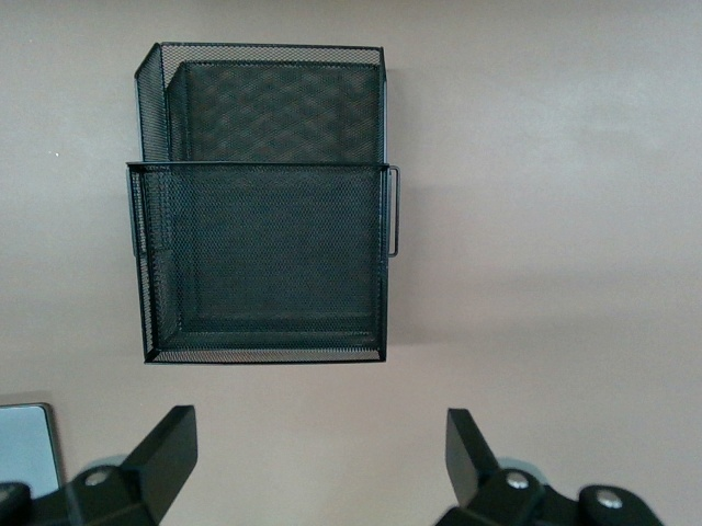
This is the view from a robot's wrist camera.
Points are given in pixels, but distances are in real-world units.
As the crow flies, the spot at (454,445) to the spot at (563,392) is 56 cm.
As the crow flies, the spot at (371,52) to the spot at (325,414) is 49 cm.
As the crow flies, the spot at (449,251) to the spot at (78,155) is 50 cm.
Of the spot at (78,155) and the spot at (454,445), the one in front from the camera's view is the spot at (454,445).
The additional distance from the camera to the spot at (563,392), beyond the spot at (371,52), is 9 cm.
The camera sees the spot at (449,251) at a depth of 58 cm.
